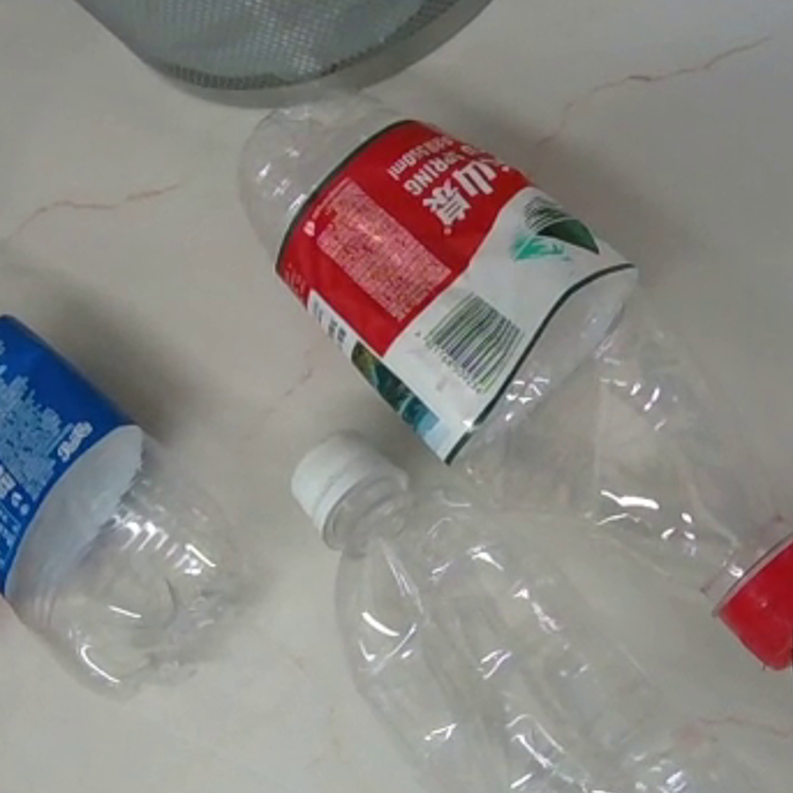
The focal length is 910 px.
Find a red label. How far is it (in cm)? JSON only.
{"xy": [387, 234], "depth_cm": 28.8}
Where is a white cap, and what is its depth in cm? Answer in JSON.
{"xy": [345, 456], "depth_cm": 27.9}
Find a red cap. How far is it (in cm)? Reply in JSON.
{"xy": [761, 611], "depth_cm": 21.6}
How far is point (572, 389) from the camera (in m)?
0.293
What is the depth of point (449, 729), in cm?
26.9
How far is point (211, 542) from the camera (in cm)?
29.9
